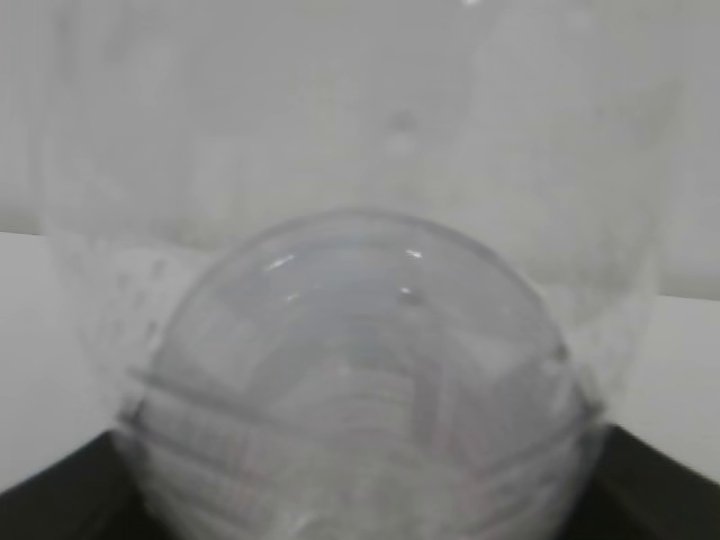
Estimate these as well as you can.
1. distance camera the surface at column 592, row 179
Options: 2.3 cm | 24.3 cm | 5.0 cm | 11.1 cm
24.3 cm
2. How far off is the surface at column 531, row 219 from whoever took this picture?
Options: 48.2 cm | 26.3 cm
26.3 cm
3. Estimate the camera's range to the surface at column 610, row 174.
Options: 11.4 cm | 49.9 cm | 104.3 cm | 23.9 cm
23.9 cm
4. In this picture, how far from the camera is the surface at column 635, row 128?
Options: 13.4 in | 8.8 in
8.8 in
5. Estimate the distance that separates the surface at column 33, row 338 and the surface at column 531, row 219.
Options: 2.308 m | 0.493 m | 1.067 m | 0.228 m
0.228 m
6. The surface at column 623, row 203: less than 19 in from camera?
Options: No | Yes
Yes
